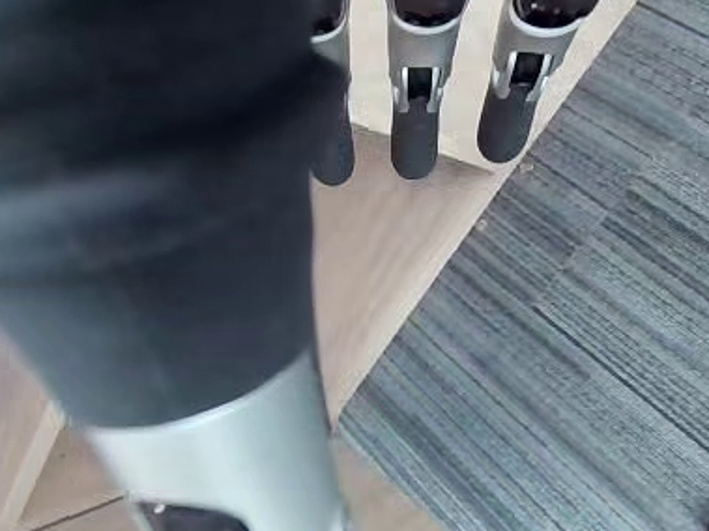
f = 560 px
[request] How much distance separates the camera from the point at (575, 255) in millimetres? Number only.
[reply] 658
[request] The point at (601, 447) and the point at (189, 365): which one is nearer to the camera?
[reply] point at (189, 365)
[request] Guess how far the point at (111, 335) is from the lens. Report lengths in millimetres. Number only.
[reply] 42
